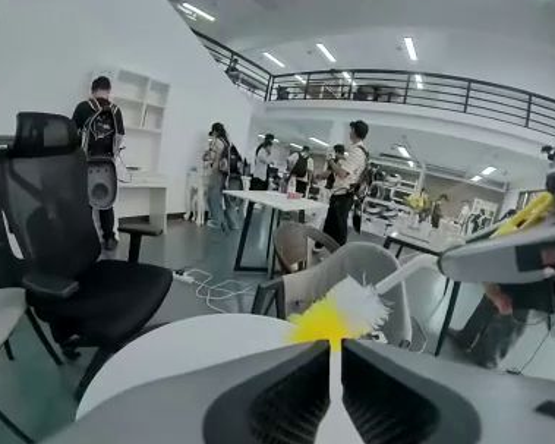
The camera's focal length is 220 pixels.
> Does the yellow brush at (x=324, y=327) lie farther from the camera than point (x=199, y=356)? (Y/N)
N.
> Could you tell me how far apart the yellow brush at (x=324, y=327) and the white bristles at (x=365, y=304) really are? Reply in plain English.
The segment joining the yellow brush at (x=324, y=327) and the white bristles at (x=365, y=304) has a length of 0.04 m.
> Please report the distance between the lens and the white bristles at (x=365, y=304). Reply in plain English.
Along the camera's viewing axis, the white bristles at (x=365, y=304) is 0.18 m out.
